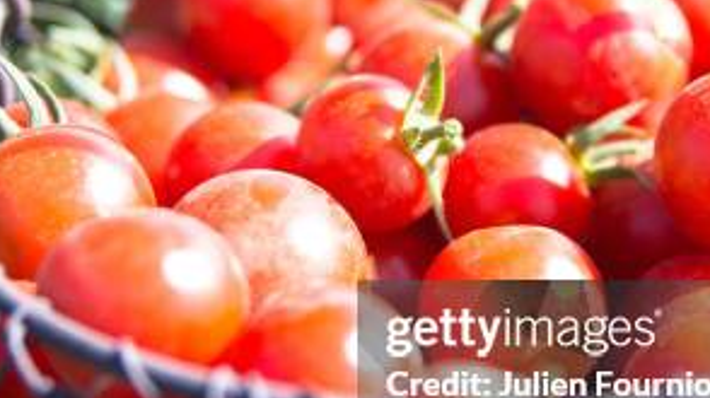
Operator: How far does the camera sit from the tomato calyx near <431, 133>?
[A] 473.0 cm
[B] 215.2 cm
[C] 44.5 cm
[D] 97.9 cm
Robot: [C]
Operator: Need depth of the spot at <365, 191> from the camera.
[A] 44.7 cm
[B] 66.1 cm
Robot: [A]
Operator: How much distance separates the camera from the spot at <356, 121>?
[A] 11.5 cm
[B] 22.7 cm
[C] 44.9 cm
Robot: [C]
